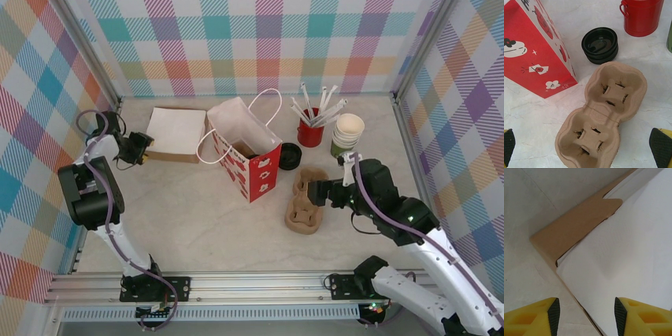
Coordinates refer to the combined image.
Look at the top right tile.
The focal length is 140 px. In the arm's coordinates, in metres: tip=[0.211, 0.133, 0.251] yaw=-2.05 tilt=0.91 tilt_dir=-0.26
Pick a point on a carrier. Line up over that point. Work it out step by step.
Carrier: at (606, 105)
Spot straight below the gripper: (607, 142)
Error right in the image ≈ 0.004 m
Error up in the image ≈ 0.063 m
Image right, in the arm's axes = (cos(yaw), sin(yaw)) = (cos(-2.05), sin(-2.05)) = (-0.461, -0.887)
Image up, in the arm's axes = (-sin(yaw), cos(yaw)) = (0.887, -0.461)
Move = error right · image right + error up · image up = 0.004 · (-0.461, -0.887) + 0.063 · (0.887, -0.461) = (0.054, -0.033) m
Target = tip + move = (0.211, 0.133) + (0.054, -0.033) = (0.265, 0.100) m
Length of the move = √(0.054² + (-0.033)²) = 0.063 m
Already lined up (within 0.02 m)? 0.063 ≥ 0.02, so no
